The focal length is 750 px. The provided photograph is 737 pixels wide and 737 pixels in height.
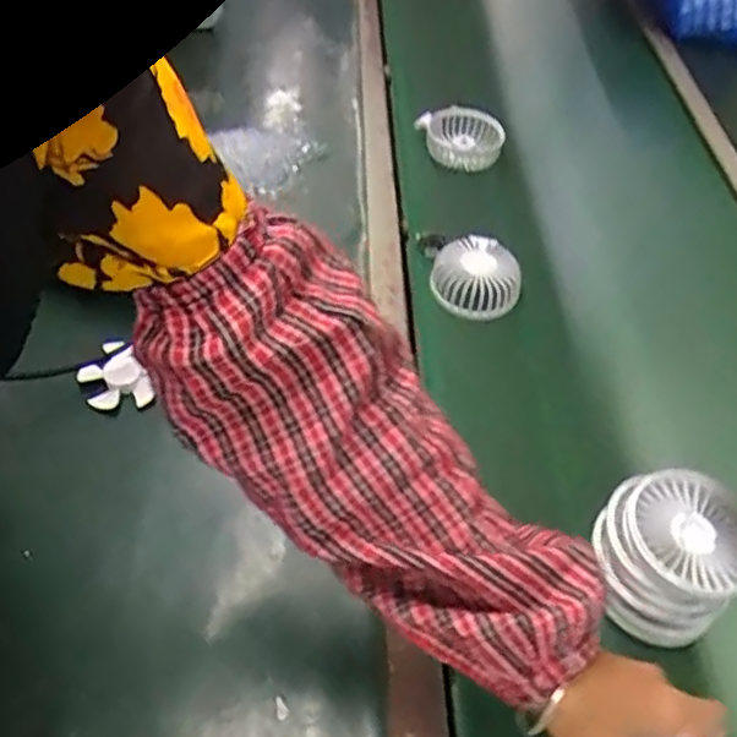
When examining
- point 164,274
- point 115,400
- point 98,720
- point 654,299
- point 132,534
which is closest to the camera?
point 164,274

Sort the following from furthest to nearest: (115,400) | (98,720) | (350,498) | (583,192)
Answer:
(583,192) → (115,400) → (98,720) → (350,498)

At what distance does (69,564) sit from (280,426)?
266mm

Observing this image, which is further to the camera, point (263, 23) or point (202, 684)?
point (263, 23)

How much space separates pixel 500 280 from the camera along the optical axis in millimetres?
726

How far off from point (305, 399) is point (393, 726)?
0.802 feet

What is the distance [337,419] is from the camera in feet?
1.210

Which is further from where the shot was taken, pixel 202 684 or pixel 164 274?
pixel 202 684

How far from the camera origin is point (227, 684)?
0.498 m

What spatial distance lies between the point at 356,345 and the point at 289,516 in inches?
3.61

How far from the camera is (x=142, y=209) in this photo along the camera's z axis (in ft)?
1.001

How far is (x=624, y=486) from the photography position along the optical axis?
1.753ft

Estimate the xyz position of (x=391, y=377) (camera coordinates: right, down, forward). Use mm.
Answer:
(12, 5, 390)

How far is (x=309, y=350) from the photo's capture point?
366 mm

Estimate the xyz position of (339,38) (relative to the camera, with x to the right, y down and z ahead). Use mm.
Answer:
(-40, -460, 1051)

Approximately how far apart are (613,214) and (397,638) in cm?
75.4

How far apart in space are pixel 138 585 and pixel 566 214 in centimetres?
79.8

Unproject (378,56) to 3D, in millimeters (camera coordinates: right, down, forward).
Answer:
(14, -428, 1036)

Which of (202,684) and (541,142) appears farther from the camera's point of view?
(541,142)

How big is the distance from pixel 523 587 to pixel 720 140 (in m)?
0.818

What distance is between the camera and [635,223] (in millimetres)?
1041

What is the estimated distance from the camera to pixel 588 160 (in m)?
1.074

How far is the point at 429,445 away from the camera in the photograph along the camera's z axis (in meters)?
0.393
